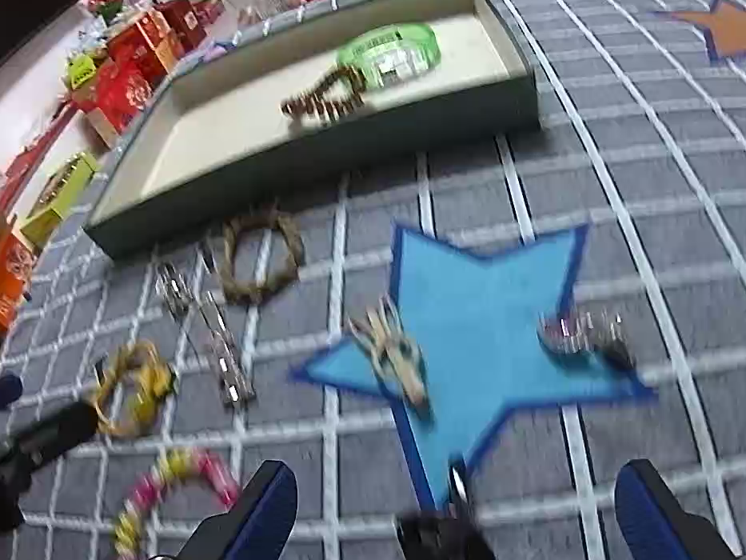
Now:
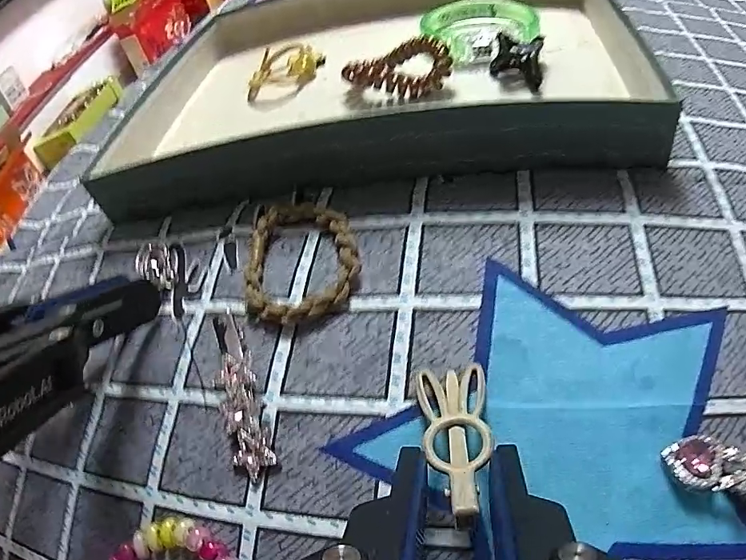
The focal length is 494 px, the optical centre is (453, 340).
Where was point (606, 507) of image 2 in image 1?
[496, 376]
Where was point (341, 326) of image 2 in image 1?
[293, 291]
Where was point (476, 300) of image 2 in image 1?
[388, 252]
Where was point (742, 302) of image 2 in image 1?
[604, 210]
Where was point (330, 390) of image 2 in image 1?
[288, 335]
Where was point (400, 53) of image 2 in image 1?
[325, 83]
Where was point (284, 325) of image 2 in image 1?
[252, 300]
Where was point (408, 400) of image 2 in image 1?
[343, 331]
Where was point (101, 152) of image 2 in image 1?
[95, 206]
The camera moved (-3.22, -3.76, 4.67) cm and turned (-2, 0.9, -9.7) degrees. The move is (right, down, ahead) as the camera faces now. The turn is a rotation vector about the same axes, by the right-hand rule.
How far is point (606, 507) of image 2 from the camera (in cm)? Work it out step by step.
Match in image 1: (496, 376)
Lens distortion: too large to triangulate
Depth by eye ≈ 12.8 cm
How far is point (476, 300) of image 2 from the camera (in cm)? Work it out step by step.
Match in image 1: (388, 252)
Lens distortion: small
Corrected for the turn = (388, 252) rotated by (2, -0.9, 9.7) degrees = (397, 224)
Shift in x = 397 - 476 = -79 px
Pixels from centre = 397 - 453 = -56 px
Depth = (focal length * move right - pixels from centre * move ahead) / shift = (494 * (-3.22) - (-56) * 4.67) / (-79) = (-1590.68 - (-261.52)) / (-79) = -1329.16 / (-79) = 16.8 cm
